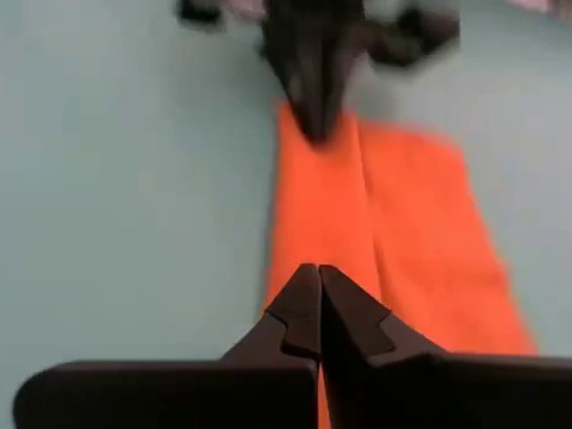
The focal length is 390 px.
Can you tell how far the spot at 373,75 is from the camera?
About 13.3 in.

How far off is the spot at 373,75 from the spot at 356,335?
About 12.4 in.

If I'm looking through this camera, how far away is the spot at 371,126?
About 11.7 in.

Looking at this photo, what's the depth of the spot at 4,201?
About 7.7 in.

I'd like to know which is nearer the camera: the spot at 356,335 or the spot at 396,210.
The spot at 356,335.

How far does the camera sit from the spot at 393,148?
About 11.4 in.

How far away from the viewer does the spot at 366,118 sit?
About 11.9 in.

